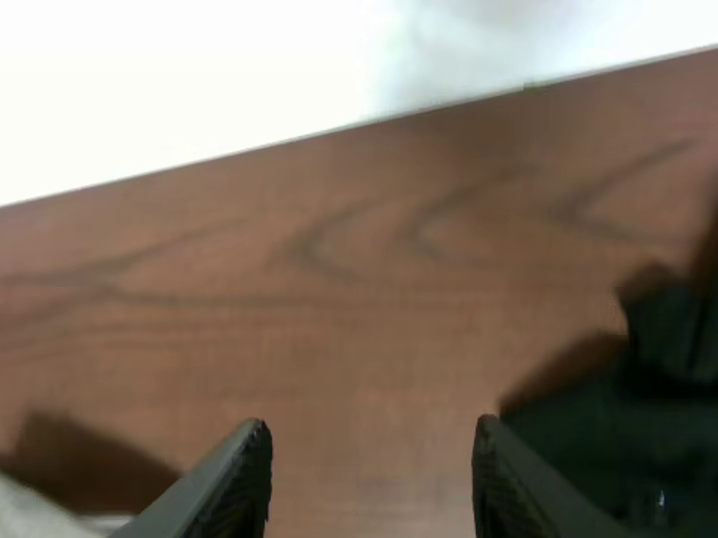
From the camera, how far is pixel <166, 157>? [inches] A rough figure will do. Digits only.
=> 17
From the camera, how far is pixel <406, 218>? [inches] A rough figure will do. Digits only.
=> 14
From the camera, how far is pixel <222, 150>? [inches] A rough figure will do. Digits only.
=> 16
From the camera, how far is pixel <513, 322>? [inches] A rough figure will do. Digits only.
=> 13
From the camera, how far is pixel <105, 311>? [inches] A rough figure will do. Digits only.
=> 16
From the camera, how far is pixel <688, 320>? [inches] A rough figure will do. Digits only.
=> 11
